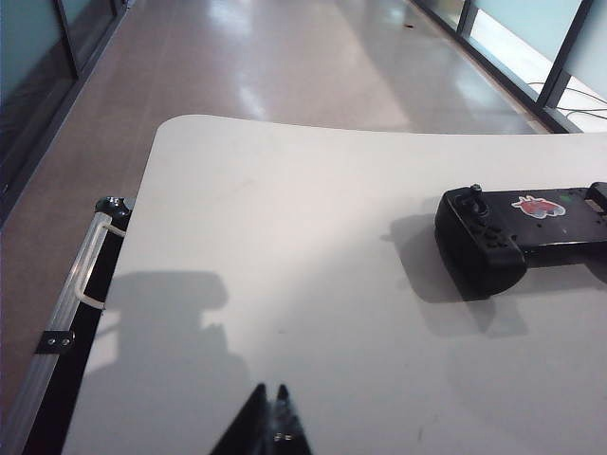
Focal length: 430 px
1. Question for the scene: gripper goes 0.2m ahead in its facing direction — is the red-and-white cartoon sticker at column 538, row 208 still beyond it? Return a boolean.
True
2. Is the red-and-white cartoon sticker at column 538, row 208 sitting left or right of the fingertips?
right
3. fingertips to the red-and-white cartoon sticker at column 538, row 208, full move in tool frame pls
0.227m to the right, 0.108m down and 0.316m forward
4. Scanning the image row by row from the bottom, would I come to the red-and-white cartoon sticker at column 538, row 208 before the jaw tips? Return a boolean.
False
